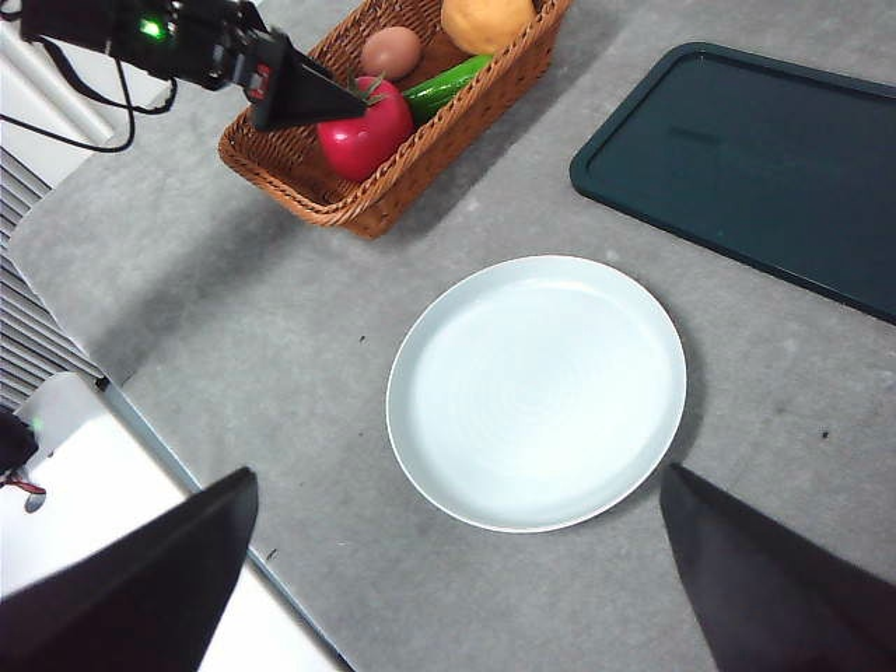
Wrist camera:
> Do you know how wide the white plate is? I need it in inches. Leave out the unit.
7.3
> distance camera the white plate
I need it in inches. Leave out the unit.
15.6
> How far does the dark tray lie from the point of view of this shot? I need it in inches. Leave out the unit.
16.8
